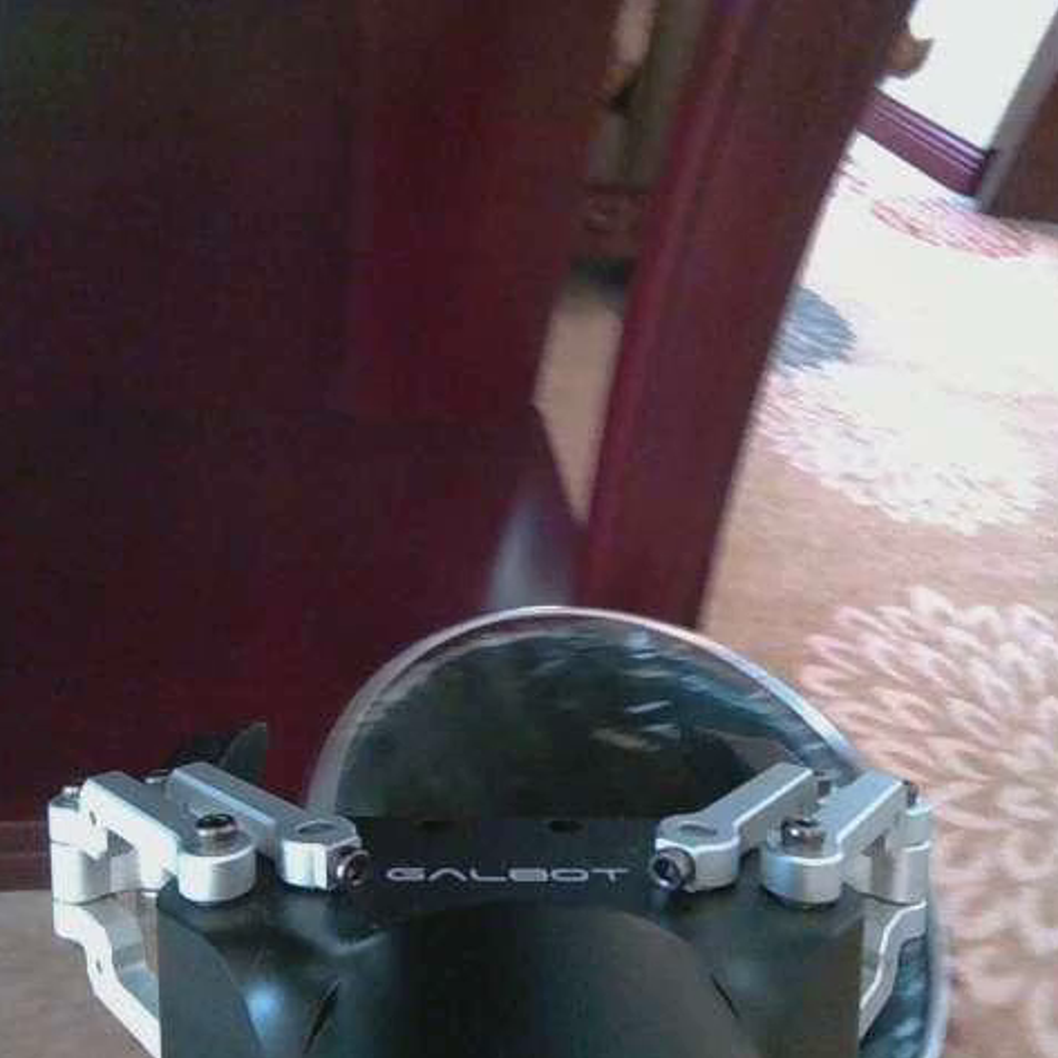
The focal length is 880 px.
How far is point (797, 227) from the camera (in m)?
0.365
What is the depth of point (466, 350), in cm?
78.7
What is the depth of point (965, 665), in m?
0.760
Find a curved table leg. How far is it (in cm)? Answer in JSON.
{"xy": [712, 289], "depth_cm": 37.7}
